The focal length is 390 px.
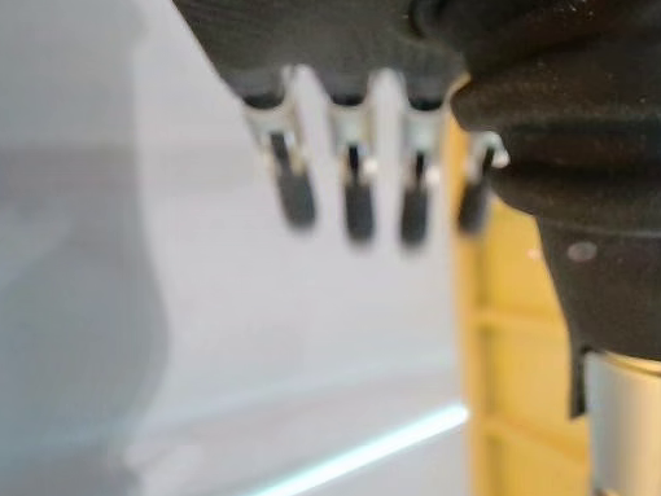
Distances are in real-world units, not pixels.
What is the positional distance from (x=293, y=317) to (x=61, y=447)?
37.5 centimetres

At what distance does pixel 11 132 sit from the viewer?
56.6cm

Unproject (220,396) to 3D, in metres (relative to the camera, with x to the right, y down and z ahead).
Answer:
(-0.181, 0.251, 0.664)

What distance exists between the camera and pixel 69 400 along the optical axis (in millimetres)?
586

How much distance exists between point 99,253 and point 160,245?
79 millimetres

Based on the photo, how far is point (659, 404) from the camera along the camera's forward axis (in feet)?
0.469

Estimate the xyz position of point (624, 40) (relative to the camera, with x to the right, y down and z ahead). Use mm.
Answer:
(71, -50, 91)

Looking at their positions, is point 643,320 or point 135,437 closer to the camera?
point 643,320

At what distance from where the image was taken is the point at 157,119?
63.6cm

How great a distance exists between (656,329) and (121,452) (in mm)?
702

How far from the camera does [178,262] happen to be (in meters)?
0.642

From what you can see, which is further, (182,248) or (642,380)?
(182,248)

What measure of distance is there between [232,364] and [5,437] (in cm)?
30.0

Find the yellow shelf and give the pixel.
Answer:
[498, 377]

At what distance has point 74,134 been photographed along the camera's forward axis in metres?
0.594

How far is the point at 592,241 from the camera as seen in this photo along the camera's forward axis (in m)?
0.128

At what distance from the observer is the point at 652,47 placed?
8.8 centimetres
